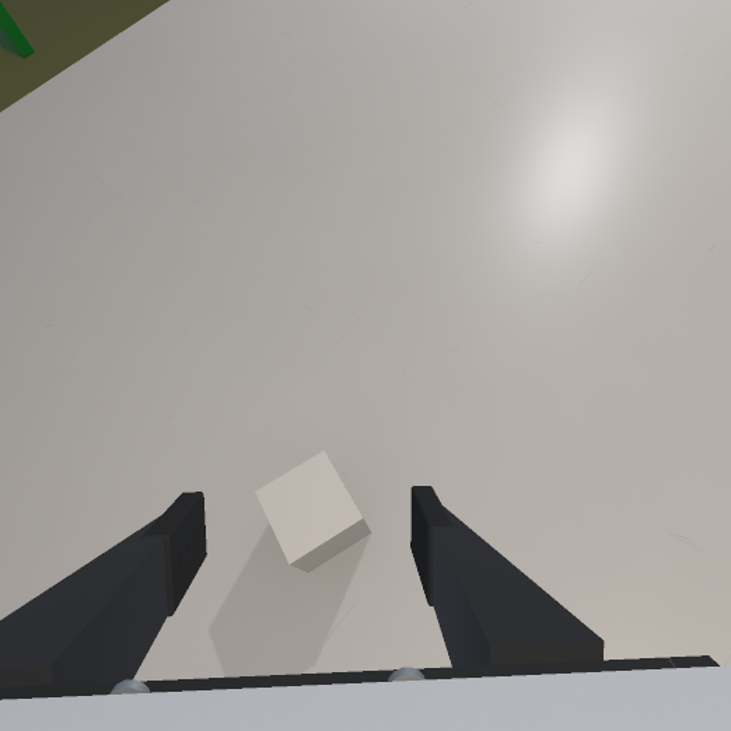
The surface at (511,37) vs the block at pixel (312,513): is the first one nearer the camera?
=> nope
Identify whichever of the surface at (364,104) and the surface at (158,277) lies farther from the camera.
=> surface at (364,104)
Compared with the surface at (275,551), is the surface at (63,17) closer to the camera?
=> nope
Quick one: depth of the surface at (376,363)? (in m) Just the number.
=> 0.209
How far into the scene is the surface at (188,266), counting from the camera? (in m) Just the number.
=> 0.250
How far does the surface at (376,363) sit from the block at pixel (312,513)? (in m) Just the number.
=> 0.077
